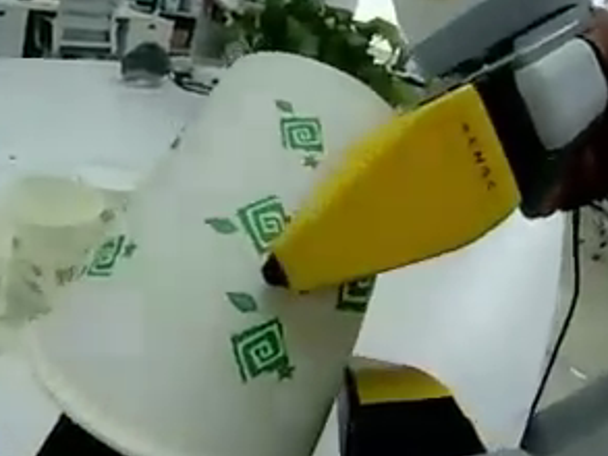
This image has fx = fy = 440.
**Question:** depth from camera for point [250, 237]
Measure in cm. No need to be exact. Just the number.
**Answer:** 8

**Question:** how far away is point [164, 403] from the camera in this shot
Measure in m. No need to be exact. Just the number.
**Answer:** 0.07

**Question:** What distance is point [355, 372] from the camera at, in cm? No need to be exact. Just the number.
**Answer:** 10

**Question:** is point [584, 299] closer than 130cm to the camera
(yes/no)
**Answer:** No

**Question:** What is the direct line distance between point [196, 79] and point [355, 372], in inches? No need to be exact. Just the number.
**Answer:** 45

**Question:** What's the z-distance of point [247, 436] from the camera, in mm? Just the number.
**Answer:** 73

